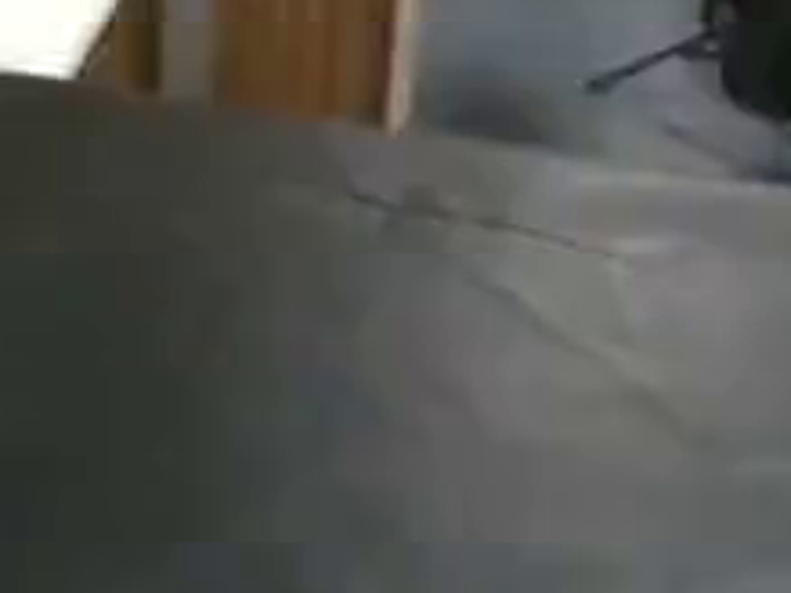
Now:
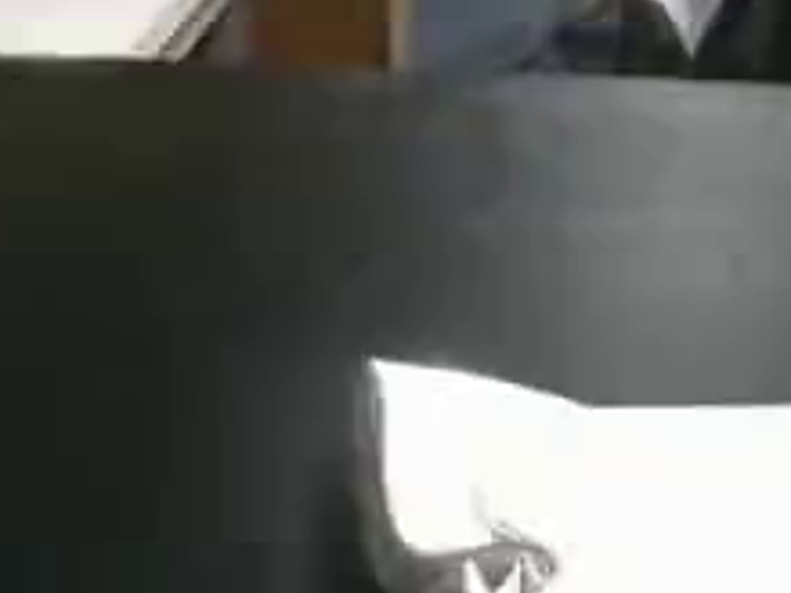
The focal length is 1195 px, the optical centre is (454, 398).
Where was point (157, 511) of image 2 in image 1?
out of view
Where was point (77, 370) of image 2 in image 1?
out of view
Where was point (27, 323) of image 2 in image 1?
out of view
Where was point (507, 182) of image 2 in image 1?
[673, 567]
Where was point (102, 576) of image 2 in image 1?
out of view
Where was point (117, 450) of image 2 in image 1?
out of view
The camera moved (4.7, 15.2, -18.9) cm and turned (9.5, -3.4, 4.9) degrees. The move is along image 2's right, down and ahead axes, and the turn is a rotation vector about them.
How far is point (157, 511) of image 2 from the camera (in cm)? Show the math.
Match in image 1: out of view, so can't triangulate
Depth ≈ 26.7 cm
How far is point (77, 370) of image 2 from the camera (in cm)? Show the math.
Match in image 1: out of view, so can't triangulate
Depth ≈ 31.6 cm
